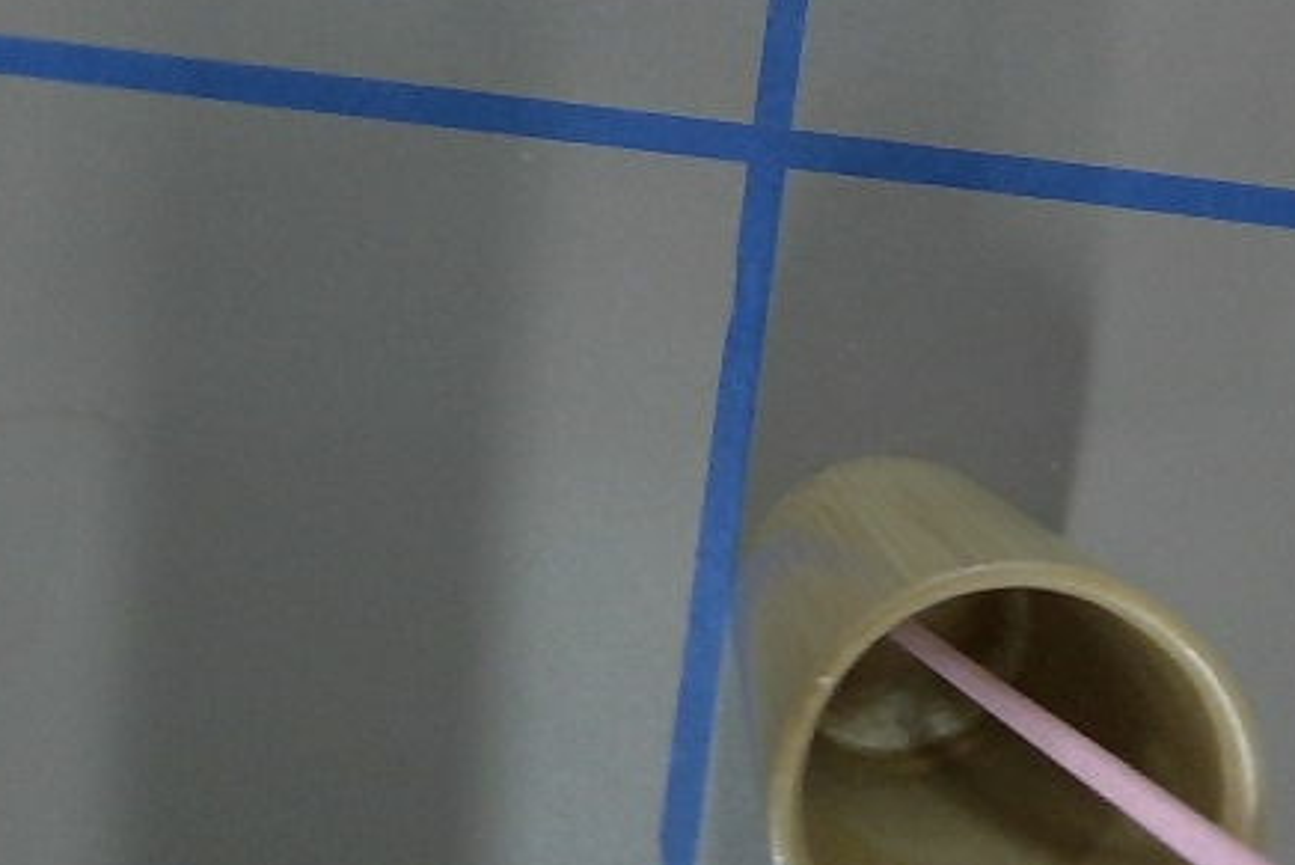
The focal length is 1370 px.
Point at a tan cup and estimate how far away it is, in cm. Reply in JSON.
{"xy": [925, 836], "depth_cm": 29.8}
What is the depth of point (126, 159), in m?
0.350
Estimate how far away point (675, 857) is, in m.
0.352
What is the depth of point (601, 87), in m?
0.351
